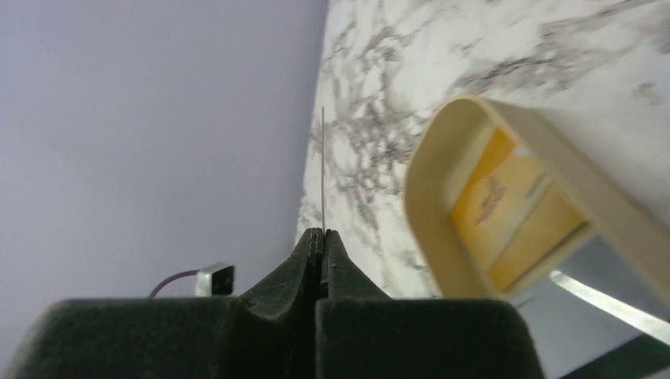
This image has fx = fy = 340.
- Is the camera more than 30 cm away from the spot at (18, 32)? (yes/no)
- yes
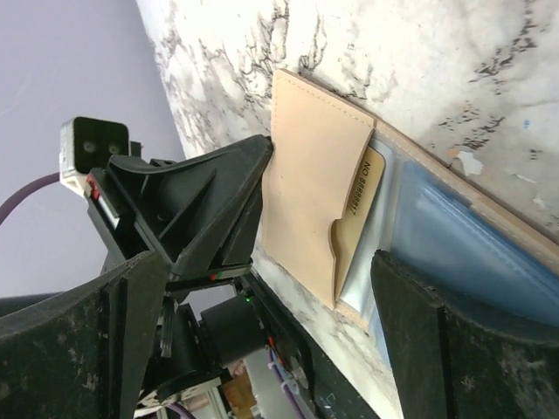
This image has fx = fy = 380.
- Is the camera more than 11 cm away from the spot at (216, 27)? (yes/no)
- yes
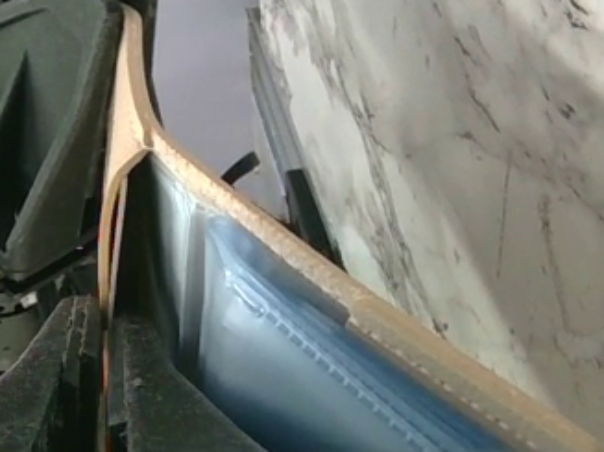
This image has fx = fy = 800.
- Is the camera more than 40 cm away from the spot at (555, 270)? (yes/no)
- no
